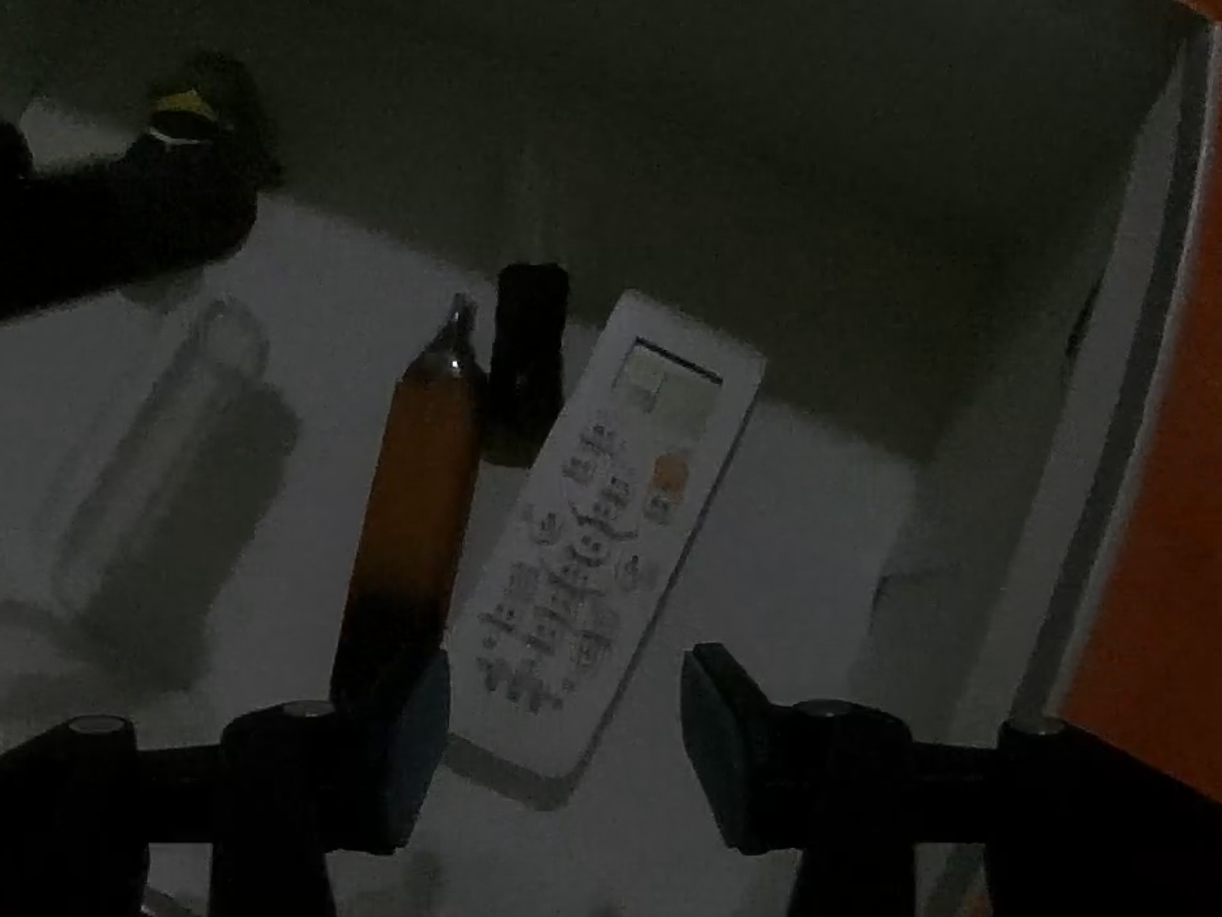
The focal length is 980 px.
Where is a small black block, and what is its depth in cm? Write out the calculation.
Location: (524, 362)
Edge pixels: (518, 462), (537, 263)
Span in the image = √((537 - 518)² + (462 - 263)²) = 200 px
True span ≈ 5.9 cm
Distance from the camera = focal length × true span / span in the image = 980 × 5.9 / 200 = 28.9 cm
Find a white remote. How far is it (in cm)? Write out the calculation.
Location: (609, 525)
Edge pixels: (511, 514), (668, 591)
Span in the image = √((668 - 511)² + (591 - 514)²) = 175 px
True span ≈ 5.0 cm
Distance from the camera = focal length × true span / span in the image = 980 × 5.0 / 175 = 28.0 cm
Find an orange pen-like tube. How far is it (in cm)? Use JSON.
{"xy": [419, 486], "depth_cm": 26.5}
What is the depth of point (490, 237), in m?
0.296
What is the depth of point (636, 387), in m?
0.285
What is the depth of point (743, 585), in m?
0.280
